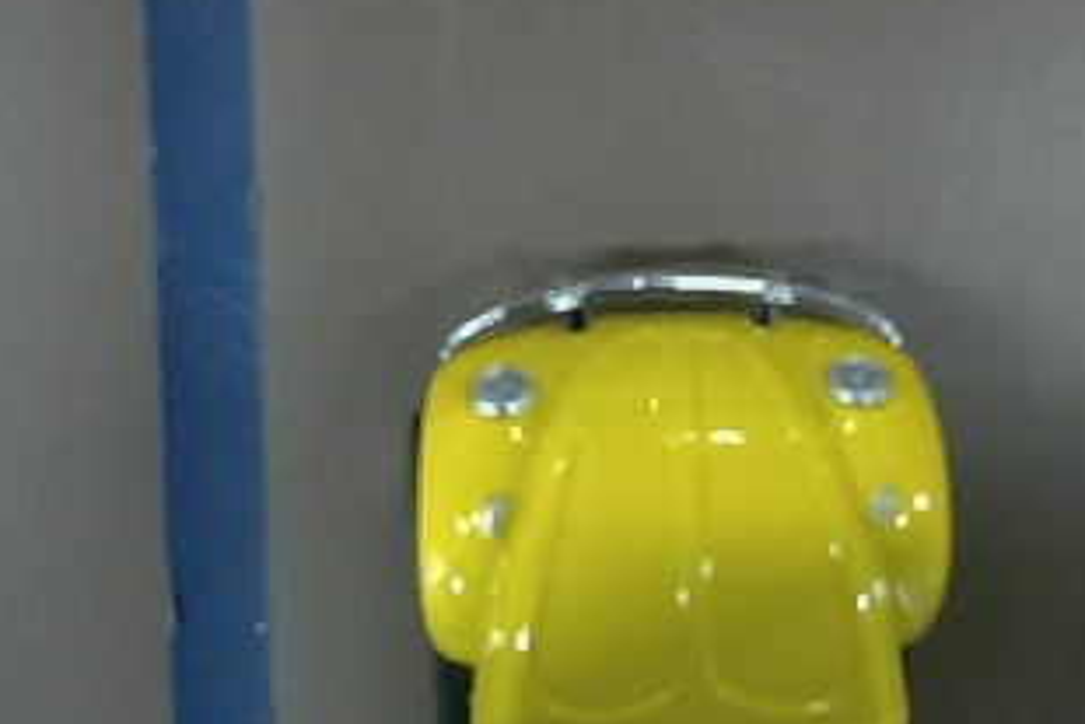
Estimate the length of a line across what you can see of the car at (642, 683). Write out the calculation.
Actual size ~ 3.6 cm
Edge pixels: (470, 683), (904, 683)
Apparent size = 904 - 470 = 434 px
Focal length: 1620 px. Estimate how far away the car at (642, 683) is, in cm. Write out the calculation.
Depth = focal length * actual size / apparent size = 1620 * 3.6 / 434 = 13.4 cm
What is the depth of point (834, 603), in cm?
13.6
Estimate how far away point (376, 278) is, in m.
0.162
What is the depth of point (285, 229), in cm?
16.2
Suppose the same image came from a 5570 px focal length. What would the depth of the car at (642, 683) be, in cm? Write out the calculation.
Depth = focal length * actual size / apparent size = 5570 * 3.6 / 434 = 46.2 cm
